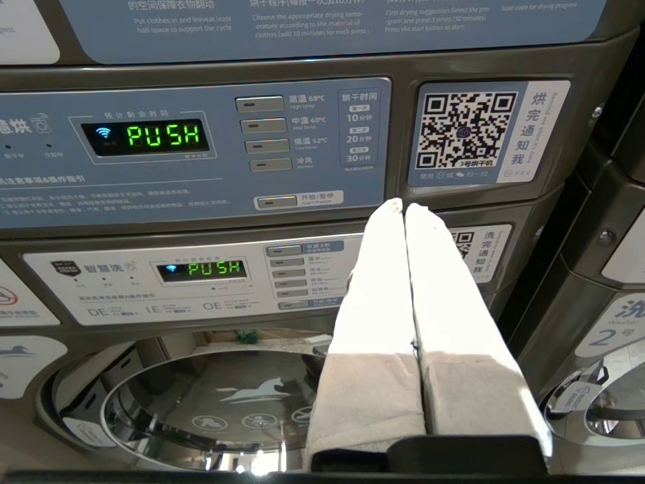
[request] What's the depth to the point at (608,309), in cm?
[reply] Approximately 48.0 cm.
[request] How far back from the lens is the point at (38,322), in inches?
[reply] Approximately 17.7 in.
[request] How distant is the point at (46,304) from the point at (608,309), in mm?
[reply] Approximately 579 mm.
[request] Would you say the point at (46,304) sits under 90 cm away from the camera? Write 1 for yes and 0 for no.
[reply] 1
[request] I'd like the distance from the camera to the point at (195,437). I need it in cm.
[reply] Approximately 73.9 cm.
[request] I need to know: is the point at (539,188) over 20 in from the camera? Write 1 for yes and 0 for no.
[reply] 0
